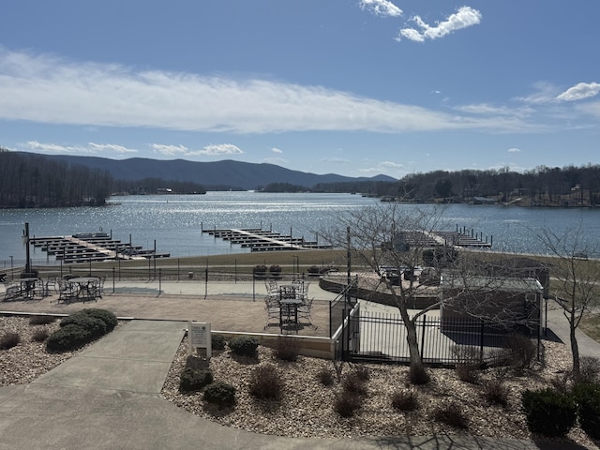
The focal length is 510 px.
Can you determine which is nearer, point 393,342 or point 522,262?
point 393,342

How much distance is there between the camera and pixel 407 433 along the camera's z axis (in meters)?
10.8

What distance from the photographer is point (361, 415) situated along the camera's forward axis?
11.5m

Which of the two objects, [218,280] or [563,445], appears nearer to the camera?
[563,445]

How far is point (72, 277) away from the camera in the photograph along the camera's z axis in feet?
82.4

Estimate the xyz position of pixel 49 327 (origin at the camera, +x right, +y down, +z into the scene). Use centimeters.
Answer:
(-800, 328, 1625)

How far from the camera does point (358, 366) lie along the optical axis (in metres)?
14.4

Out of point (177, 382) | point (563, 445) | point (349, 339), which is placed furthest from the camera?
point (349, 339)

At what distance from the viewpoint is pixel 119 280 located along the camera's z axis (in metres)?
30.4

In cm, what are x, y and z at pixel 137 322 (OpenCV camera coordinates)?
(-545, 325, 1706)

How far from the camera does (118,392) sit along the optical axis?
12.2 meters

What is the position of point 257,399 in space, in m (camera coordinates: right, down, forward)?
(-1.00, 4.10, 11.93)

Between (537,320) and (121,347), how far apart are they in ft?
46.7

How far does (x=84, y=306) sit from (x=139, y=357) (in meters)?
6.84

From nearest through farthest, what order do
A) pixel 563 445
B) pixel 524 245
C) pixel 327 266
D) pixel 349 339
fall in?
pixel 563 445
pixel 349 339
pixel 327 266
pixel 524 245

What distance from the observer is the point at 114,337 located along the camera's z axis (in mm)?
15516

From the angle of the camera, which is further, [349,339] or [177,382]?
[349,339]

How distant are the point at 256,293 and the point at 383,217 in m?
11.4

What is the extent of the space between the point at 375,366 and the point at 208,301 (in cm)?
894

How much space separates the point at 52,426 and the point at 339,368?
7.04m

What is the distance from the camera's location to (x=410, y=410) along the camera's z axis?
11.7m

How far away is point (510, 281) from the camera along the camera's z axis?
20.6 metres

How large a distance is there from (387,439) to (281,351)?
4.33 metres
